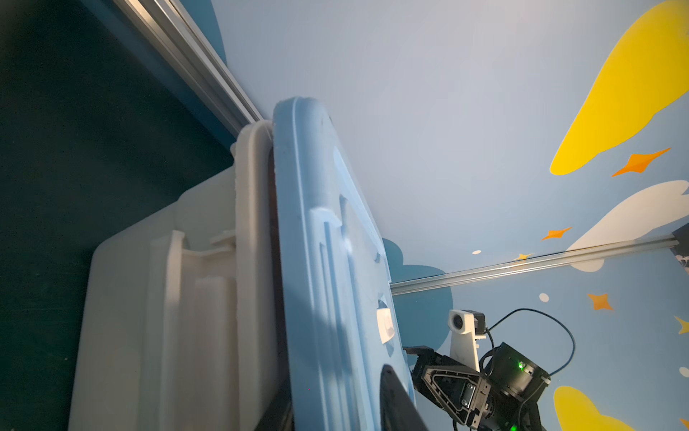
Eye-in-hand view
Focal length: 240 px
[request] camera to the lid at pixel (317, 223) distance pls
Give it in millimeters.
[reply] Maybe 85 millimeters.
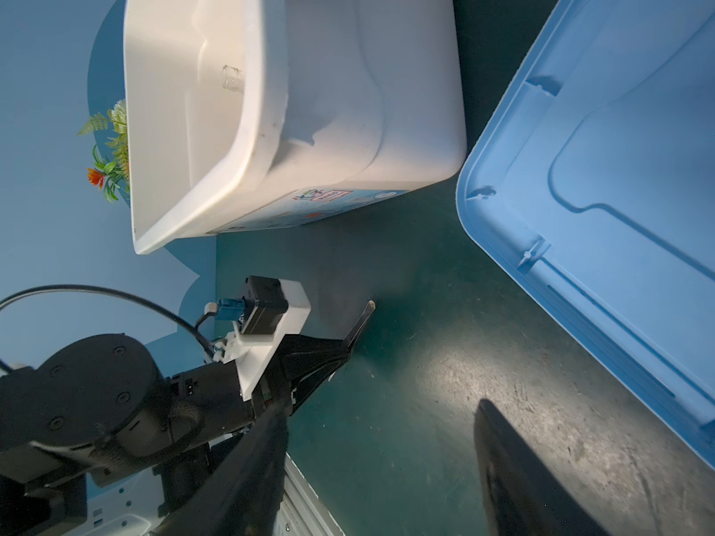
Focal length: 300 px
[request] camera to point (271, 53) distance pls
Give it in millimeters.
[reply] Maybe 89 millimeters.
